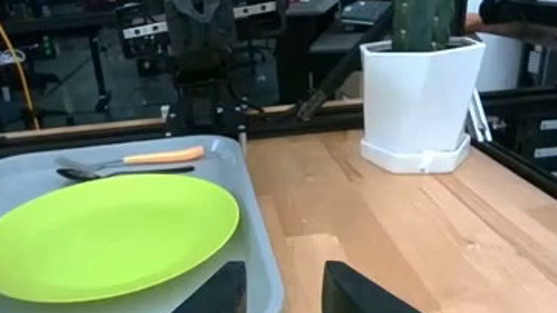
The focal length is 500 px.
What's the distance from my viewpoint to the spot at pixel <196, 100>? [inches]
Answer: It's 28.7 inches away.
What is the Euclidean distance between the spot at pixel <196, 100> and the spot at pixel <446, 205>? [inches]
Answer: Around 15.1 inches, point to point.
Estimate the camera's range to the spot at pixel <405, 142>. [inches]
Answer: It's roughly 23.1 inches from the lens.
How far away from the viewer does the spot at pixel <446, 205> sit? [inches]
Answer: Roughly 20.0 inches from the viewpoint.
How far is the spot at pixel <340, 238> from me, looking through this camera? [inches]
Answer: About 18.0 inches from the camera.
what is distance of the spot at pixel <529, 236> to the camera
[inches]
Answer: Roughly 17.6 inches from the viewpoint.
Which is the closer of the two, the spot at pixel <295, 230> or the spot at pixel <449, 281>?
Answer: The spot at pixel <449, 281>.
